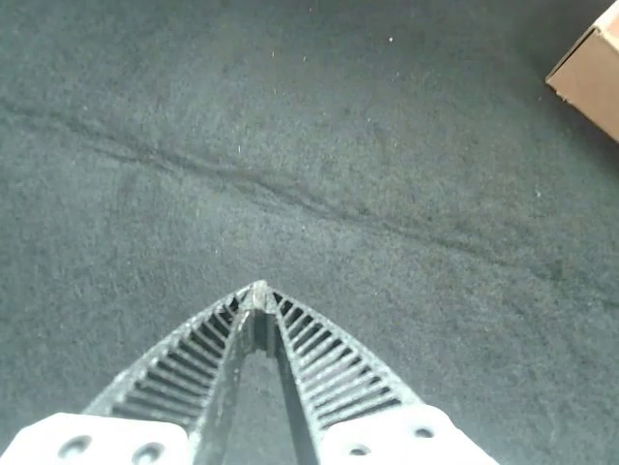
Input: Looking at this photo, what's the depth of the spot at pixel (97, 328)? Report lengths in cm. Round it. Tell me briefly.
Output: Depth: 16 centimeters.
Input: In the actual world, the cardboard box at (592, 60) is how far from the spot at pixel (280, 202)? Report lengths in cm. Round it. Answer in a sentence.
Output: My estimate is 19 centimeters.
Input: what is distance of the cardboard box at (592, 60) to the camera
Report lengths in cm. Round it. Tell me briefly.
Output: Depth: 24 centimeters.
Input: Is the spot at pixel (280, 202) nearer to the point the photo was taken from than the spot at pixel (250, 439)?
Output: no
